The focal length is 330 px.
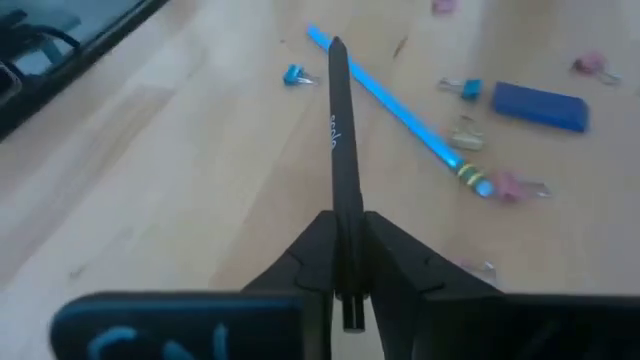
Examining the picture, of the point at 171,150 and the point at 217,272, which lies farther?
the point at 171,150

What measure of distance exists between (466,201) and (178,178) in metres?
0.151

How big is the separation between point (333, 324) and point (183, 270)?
72mm

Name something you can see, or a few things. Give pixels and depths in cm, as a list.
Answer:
- blue eraser (540, 106): 17.9 cm
- small clips (470, 130): 18.1 cm
- black pen (340, 130): 13.0 cm

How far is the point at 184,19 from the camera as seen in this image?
0.294 meters

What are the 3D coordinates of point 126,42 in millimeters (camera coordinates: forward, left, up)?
(279, 167, 118)

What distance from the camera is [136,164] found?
0.624 ft

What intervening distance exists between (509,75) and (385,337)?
0.192 meters

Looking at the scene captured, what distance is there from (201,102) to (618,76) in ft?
0.855

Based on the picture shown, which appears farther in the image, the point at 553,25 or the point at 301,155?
the point at 553,25

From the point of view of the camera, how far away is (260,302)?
3.5cm

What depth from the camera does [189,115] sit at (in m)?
0.212

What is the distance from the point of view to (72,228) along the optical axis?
0.167 m

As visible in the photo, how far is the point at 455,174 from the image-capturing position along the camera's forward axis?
164 mm

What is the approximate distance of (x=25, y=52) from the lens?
0.758 feet

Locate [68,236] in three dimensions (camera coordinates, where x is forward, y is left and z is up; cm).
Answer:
(16.4, 12.8, -2.9)

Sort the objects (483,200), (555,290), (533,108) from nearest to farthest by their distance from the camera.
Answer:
(555,290) → (483,200) → (533,108)

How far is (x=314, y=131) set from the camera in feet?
0.632
